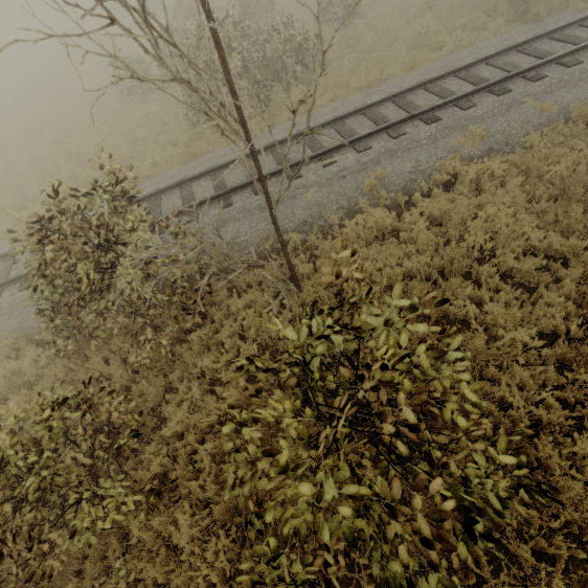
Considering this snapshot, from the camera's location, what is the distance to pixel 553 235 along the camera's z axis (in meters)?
6.58

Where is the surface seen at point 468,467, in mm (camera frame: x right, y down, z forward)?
(1498, 1500, 2959)

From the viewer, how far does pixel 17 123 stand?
20771 millimetres

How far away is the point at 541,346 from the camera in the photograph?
5.85m

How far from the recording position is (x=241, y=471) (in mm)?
3301

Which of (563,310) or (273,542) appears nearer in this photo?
(273,542)

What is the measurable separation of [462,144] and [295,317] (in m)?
6.34

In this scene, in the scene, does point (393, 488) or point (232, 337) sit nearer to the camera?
point (393, 488)

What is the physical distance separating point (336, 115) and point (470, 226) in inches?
238

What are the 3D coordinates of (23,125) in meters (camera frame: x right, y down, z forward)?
(-16.64, -10.36, 19.87)

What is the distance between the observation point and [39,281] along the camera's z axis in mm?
5132

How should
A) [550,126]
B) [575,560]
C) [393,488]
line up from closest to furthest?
[393,488], [575,560], [550,126]

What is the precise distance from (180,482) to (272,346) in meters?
2.92

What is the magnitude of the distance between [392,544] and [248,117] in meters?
14.3

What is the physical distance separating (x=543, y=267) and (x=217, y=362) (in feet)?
22.1

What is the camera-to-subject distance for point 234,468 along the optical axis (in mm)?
3339

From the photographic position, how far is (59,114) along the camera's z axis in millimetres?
19427

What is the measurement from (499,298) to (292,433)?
5.29 metres

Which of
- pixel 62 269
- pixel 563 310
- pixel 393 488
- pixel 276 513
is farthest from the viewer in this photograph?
pixel 563 310

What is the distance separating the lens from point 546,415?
5151 millimetres

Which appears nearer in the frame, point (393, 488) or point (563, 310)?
point (393, 488)

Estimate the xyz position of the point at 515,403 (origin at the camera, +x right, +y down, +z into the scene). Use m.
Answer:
(3.21, 1.59, 5.02)

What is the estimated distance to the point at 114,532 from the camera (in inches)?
204
